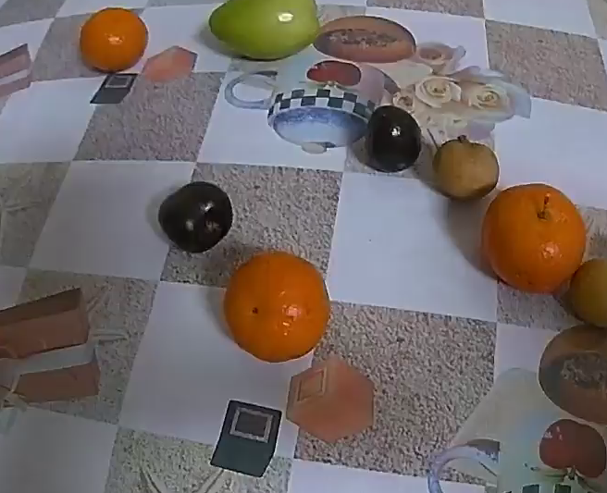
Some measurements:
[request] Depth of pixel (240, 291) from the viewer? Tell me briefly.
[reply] Seen from the camera, pixel (240, 291) lies at a depth of 19.1 centimeters.
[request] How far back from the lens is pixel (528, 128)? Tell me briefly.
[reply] Relative to the camera, pixel (528, 128) sits at a depth of 25.5 centimeters.
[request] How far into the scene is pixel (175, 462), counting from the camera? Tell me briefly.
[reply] The camera is separated from pixel (175, 462) by 18.8 centimeters.
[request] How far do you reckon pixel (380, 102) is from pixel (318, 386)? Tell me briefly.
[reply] The actual distance between pixel (380, 102) and pixel (318, 386) is close to 14.2 centimeters.
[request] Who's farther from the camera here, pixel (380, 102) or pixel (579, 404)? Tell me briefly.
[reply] Measured from the camera, the farther of pixel (380, 102) and pixel (579, 404) is pixel (380, 102).
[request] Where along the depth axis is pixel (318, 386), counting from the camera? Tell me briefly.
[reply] Pixel (318, 386) has a depth from the camera of 20.0 centimeters.
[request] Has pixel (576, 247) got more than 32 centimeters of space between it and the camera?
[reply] no
